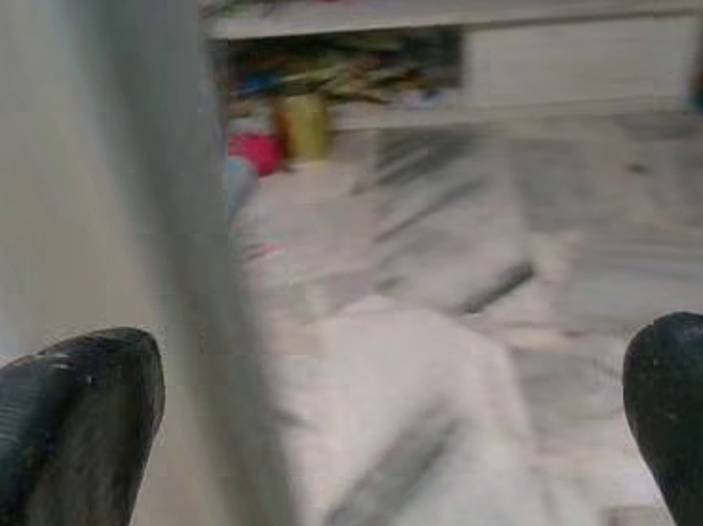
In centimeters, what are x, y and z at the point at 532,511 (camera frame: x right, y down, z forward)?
(23.7, 32.5, 99.7)

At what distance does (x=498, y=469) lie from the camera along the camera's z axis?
1058mm

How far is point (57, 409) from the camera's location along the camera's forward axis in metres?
0.07

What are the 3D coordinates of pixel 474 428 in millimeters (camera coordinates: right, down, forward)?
(179, 242, 1127)

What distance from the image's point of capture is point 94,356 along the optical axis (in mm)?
81

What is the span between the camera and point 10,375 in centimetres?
7.4

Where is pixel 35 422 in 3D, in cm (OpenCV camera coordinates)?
(-2.8, 1.4, 6.7)

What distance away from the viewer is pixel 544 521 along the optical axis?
0.98m

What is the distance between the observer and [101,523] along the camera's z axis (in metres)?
0.08

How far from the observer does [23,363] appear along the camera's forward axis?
7.6 cm

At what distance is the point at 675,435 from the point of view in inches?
3.52

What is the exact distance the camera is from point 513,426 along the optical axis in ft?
3.69
